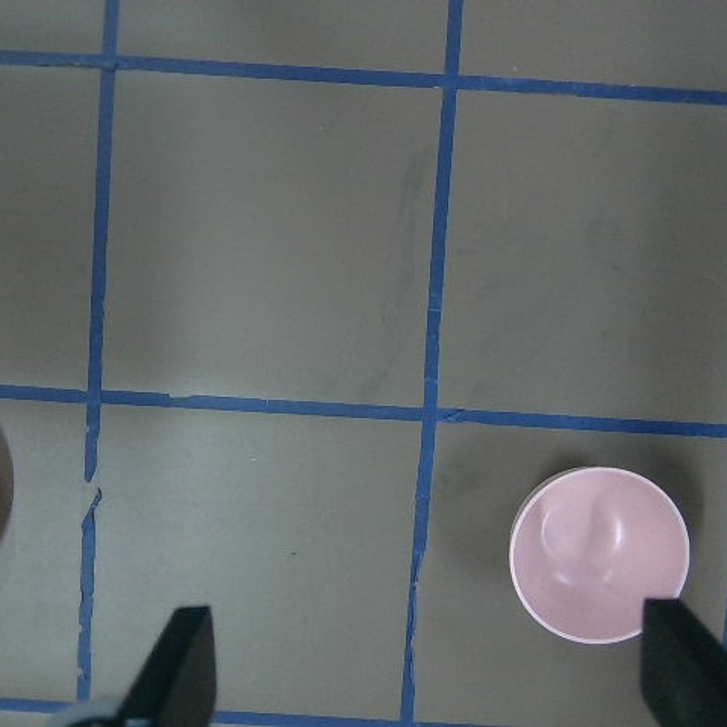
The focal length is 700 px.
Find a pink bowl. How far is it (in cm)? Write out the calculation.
Location: (599, 538)
Opposite edges: (509, 555), (688, 555)
Apparent size = 688 − 509 = 179 px
Physical size ≈ 12.2 cm
Distance from the camera = focal length × physical size / apparent size = 700 × 12.2 / 179 = 47.7 cm
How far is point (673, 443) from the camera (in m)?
0.515
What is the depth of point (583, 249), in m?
0.506
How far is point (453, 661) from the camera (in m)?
0.524
